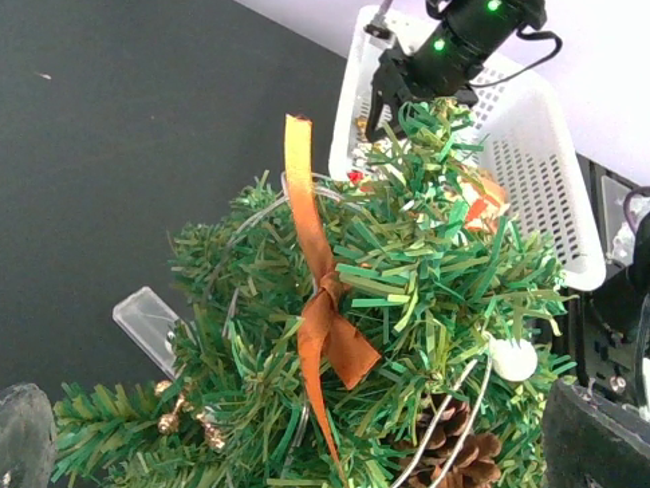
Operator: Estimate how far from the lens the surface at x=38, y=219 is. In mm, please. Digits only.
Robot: 416
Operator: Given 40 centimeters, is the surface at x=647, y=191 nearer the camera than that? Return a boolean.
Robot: false
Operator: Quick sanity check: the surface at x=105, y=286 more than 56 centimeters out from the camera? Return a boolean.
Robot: false
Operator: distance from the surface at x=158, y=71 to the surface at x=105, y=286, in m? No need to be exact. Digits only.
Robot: 0.28
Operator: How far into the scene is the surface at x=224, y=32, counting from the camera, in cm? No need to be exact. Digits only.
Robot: 67
